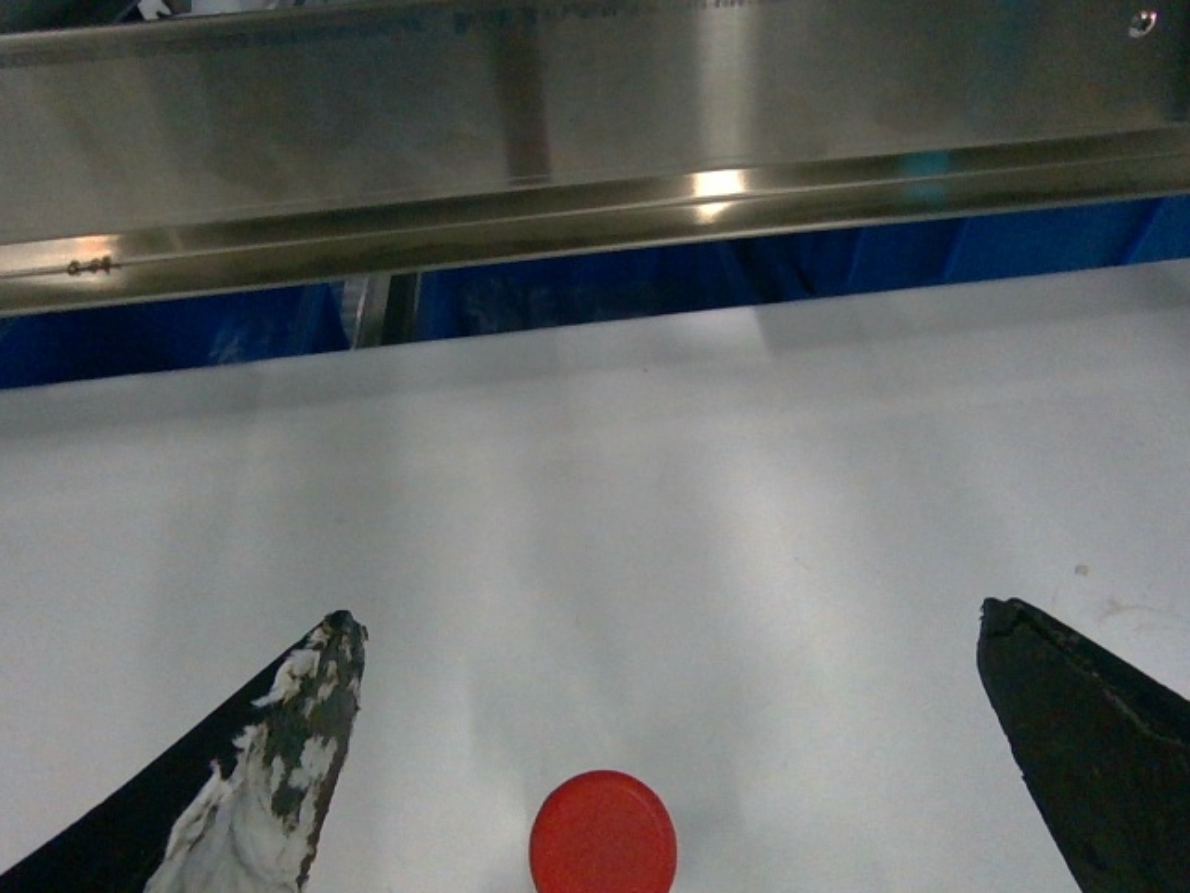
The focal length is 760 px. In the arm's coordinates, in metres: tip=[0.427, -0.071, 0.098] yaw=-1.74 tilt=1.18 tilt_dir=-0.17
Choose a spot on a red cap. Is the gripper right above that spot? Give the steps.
Red cap: pixel (605, 836)
Going straight down, the gripper lands at: (658, 818)
Offset right in the picture ≈ -0.013 m
Offset up in the picture ≈ -0.004 m
Picture right, in the arm's axes = (cos(yaw), sin(yaw)) = (cos(-1.74), sin(-1.74)) = (-0.168, -0.986)
Picture up, in the arm's axes = (-sin(yaw), cos(yaw)) = (0.986, -0.168)
Move = offset right × picture right + offset up × picture up = -0.013 × (-0.168, -0.986) + (-0.004) × (0.986, -0.168) = (-0.002, 0.013) m
New position = tip + move = (0.427, -0.071) + (-0.002, 0.013) = (0.425, -0.058) m
Distance to move = √((-0.002)² + 0.013²) = 0.013 m
Lined up (within 0.02 m)? 0.013 < 0.02, so yes
